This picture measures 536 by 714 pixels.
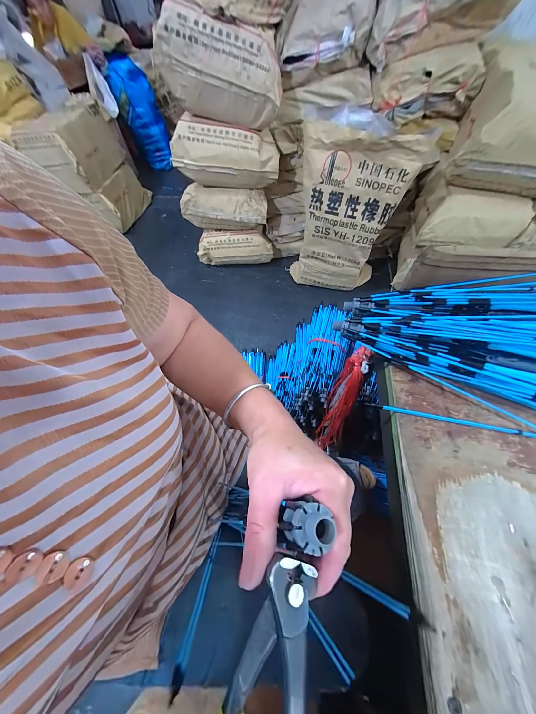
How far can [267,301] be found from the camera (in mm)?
1532

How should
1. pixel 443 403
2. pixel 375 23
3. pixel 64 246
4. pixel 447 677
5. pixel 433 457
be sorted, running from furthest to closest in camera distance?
1. pixel 375 23
2. pixel 443 403
3. pixel 433 457
4. pixel 447 677
5. pixel 64 246

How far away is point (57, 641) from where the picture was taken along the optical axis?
120mm

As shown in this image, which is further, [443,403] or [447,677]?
[443,403]

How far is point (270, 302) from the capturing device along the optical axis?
1.519 meters

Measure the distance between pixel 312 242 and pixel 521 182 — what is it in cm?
84.1

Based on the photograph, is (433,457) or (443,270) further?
(443,270)

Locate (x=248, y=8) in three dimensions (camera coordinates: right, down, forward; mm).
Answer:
(-76, -1362, 941)

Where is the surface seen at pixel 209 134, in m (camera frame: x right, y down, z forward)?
(-0.291, -1.113, 1.201)

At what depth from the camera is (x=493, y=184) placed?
39.09 inches

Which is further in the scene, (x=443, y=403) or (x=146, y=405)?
(x=443, y=403)

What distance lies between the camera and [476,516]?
211 millimetres

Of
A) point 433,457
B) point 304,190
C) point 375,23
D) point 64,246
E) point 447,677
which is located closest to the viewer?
point 64,246

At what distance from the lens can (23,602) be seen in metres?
0.109

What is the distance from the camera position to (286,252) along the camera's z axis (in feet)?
5.782

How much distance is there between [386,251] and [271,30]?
3.868ft

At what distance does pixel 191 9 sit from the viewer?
960 mm

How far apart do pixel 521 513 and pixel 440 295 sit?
224mm

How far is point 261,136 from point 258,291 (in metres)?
0.785

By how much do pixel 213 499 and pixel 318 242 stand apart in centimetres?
129.3

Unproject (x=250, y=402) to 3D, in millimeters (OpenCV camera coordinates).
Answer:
(-16, 42, 223)

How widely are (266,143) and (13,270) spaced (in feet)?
5.051

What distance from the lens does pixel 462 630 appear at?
0.573 ft
